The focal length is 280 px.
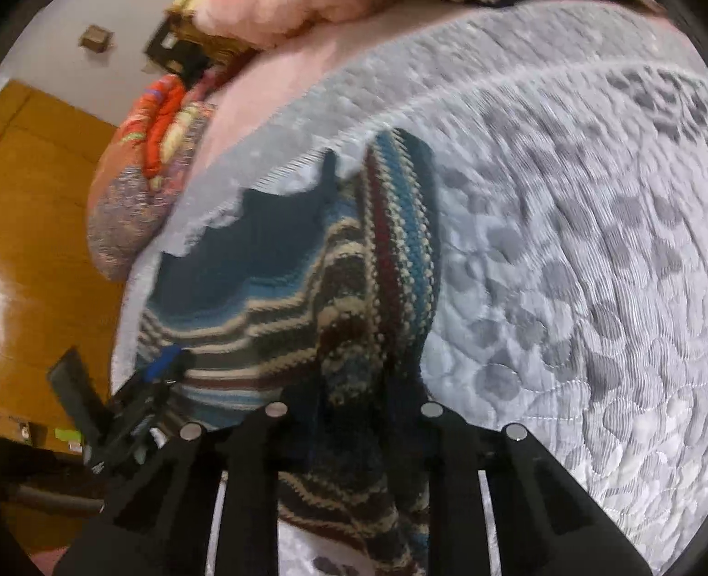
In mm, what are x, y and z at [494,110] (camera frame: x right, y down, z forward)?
(111, -140, 170)

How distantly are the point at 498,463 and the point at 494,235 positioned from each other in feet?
0.435

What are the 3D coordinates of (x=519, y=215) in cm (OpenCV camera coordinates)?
(10.2, -4.5, 14.9)

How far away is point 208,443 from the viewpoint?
6.6cm

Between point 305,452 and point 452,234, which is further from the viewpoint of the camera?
point 452,234

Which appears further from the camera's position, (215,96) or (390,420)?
(215,96)

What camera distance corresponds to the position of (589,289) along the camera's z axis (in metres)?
0.116

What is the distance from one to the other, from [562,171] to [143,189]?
27.51 inches

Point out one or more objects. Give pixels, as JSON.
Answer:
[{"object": "glossy orange-brown wooden wardrobe", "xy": [37, 209]}]

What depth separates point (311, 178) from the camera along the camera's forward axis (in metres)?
0.274

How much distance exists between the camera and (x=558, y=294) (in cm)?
12.6

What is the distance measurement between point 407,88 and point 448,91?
0.047m

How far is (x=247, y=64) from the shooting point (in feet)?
2.257

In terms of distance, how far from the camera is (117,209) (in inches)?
18.05

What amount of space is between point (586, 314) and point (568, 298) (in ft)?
0.048

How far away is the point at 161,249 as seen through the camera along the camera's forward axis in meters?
0.526

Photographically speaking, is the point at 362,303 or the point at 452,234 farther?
the point at 452,234

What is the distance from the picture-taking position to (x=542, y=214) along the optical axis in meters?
0.140
